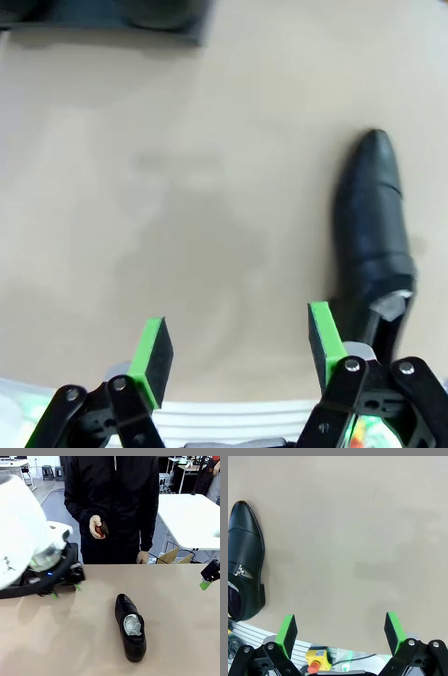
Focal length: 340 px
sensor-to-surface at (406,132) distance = 37.4 cm.
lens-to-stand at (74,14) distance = 23.7 cm.
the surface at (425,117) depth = 37.7 cm.
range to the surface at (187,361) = 35.5 cm.
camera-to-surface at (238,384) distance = 37.0 cm.
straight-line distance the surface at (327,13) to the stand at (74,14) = 28.1 cm.
